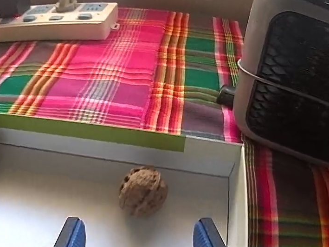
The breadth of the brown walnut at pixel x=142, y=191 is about 28 mm.
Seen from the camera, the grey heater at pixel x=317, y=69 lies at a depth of 149 mm.
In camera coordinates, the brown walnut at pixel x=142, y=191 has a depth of 162 mm.
